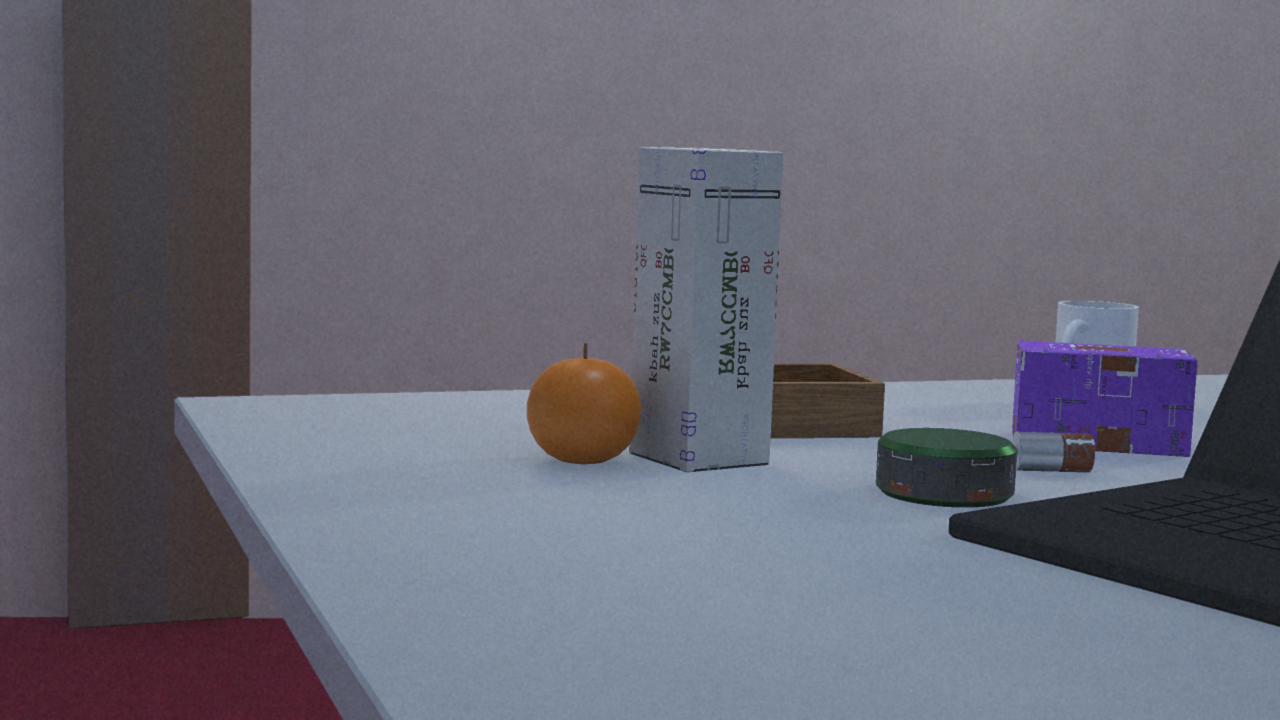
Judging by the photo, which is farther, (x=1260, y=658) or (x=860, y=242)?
(x=860, y=242)

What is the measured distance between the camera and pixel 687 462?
110.9 centimetres

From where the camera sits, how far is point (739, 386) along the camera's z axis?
3.684ft

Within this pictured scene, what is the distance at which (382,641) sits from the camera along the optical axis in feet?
2.385

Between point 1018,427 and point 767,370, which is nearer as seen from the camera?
point 767,370

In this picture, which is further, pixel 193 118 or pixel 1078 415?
pixel 193 118

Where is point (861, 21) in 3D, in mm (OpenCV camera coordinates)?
(465, -711, 3621)

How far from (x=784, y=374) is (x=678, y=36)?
2343 millimetres

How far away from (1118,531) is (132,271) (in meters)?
2.869

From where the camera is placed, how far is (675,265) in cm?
111.0

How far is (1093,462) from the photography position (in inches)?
45.08

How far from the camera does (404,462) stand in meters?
1.112

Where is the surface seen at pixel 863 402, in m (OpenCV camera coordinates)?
(0.163, 0.031, 1.258)

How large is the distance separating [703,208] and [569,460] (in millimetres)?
183

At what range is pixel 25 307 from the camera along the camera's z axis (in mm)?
3528

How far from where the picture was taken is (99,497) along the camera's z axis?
351.8 centimetres

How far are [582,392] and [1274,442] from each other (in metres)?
0.428
